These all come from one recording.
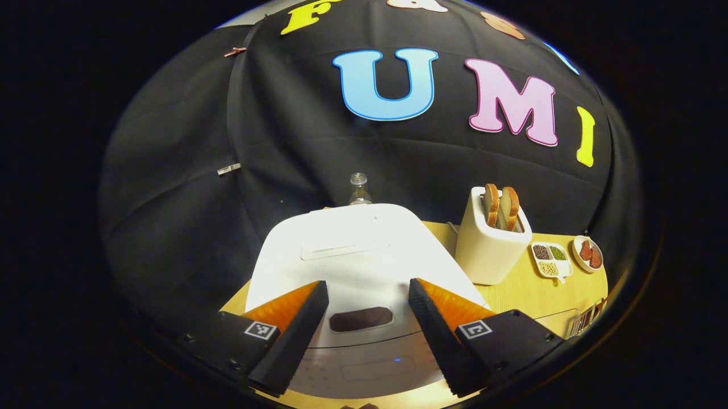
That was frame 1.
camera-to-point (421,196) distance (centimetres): 57.3
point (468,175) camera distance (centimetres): 48.6
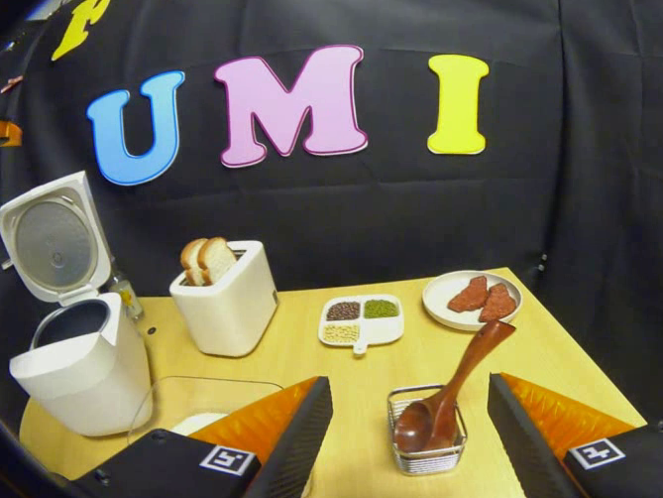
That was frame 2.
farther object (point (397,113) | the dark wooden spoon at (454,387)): point (397,113)
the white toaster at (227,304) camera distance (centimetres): 51.1
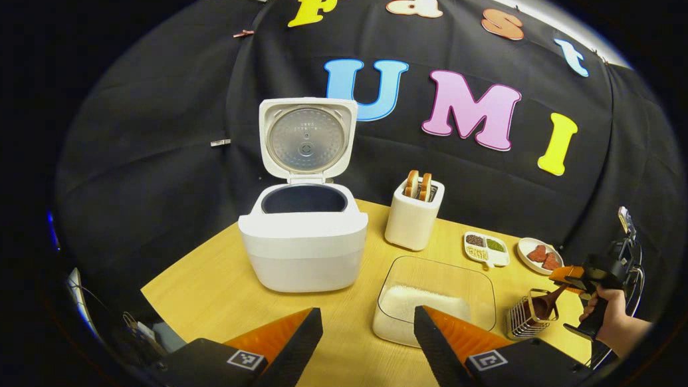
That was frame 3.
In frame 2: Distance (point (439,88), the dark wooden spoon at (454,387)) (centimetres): 75.2
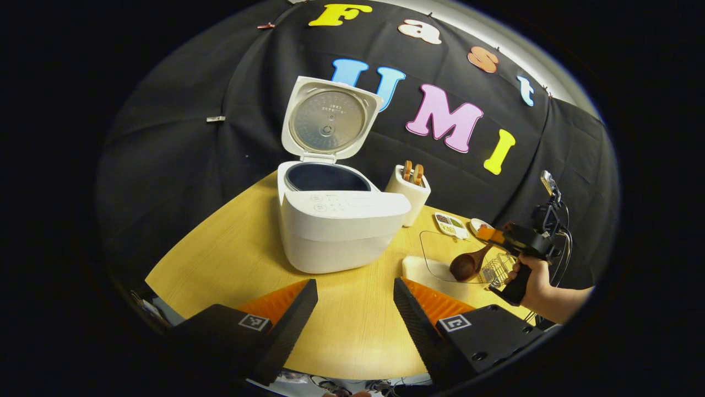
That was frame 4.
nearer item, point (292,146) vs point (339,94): point (339,94)
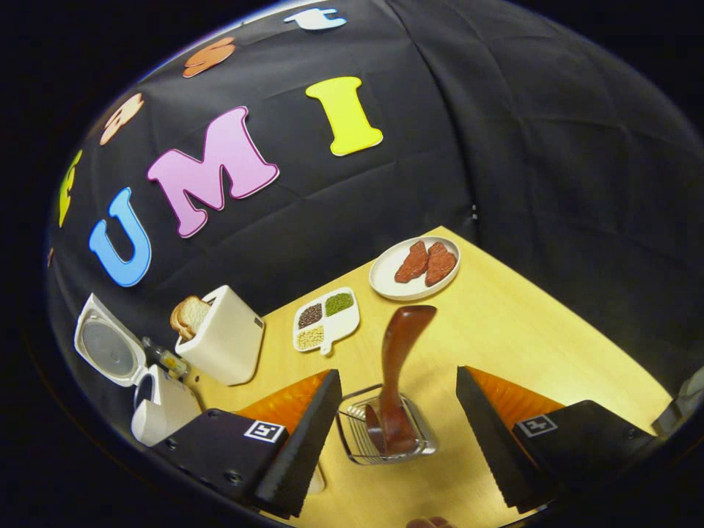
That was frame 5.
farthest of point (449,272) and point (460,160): point (460,160)
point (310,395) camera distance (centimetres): 10.5
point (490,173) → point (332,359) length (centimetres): 79.1
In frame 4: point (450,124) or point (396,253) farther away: point (450,124)
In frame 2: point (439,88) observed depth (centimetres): 67.8
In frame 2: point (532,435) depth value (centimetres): 7.0
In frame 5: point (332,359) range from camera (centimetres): 38.9
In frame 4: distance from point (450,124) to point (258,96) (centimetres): 93.8
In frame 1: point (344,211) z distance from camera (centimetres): 28.5
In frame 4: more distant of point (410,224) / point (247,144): point (247,144)
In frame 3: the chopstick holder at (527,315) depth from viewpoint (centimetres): 22.9
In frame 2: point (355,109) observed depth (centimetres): 69.5
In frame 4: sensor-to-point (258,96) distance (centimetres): 61.9
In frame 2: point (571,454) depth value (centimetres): 5.0
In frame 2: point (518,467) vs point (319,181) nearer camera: point (518,467)
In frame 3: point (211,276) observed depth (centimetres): 41.3
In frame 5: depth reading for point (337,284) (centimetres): 59.6
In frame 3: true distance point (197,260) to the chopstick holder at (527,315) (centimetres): 80.7
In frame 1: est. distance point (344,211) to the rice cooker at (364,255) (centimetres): 11.0
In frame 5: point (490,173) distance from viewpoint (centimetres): 65.4
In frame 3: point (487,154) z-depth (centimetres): 64.6
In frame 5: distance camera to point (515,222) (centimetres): 67.3
